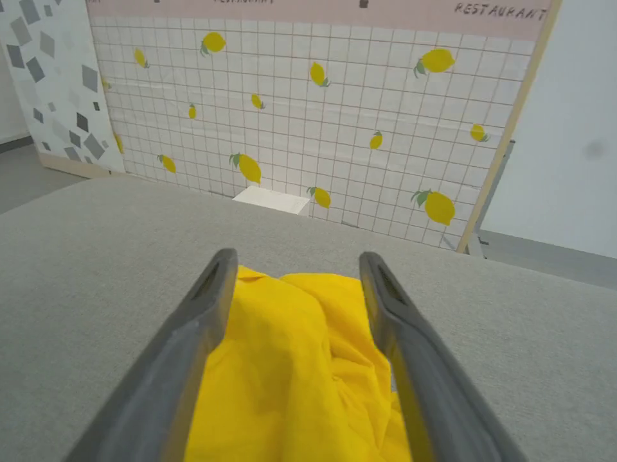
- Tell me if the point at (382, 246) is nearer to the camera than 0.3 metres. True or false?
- false
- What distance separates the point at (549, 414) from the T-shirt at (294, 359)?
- 0.209 metres
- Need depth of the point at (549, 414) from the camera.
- 0.236 metres
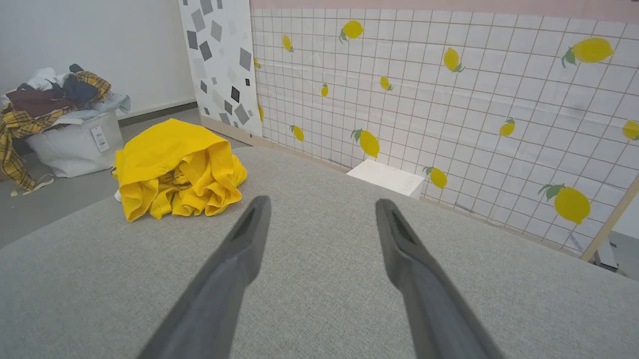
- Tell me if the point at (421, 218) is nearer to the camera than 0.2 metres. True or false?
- false
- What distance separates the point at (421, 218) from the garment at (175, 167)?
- 0.340 metres
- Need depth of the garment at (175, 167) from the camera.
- 0.360 metres
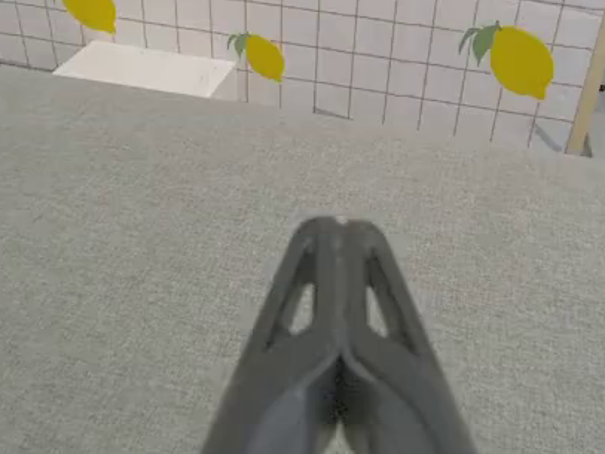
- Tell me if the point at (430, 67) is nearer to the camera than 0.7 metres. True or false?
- false
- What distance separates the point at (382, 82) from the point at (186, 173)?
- 0.629 metres
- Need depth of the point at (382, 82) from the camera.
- 0.972 metres
